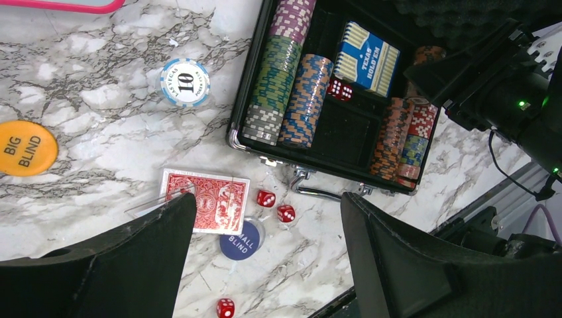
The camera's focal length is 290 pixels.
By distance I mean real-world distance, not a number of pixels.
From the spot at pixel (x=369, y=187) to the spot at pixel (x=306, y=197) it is 86 mm.
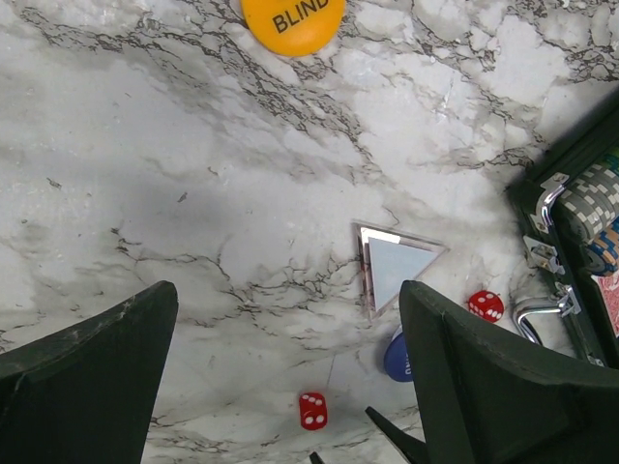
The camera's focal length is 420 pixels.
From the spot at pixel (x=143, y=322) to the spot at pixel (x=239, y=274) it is 118 mm.
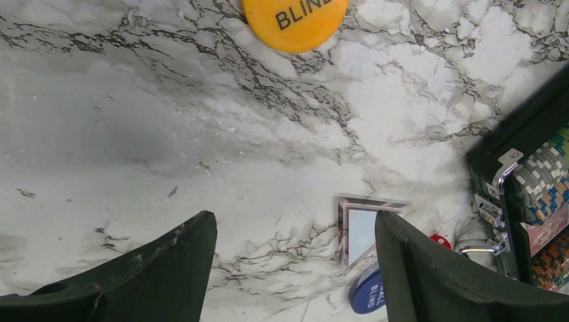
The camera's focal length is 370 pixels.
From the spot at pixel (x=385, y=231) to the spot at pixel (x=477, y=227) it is 252 mm.
